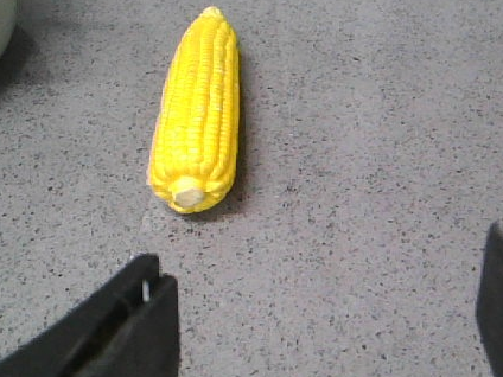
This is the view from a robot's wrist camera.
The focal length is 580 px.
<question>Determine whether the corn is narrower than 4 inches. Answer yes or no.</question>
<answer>yes</answer>
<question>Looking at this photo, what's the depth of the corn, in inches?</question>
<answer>13.1</answer>
